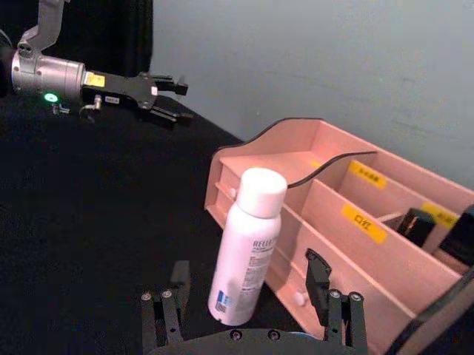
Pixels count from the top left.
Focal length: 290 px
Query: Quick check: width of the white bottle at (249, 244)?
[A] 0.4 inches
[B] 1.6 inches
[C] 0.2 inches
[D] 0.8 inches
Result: B
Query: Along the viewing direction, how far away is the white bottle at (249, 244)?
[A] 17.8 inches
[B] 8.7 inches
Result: B
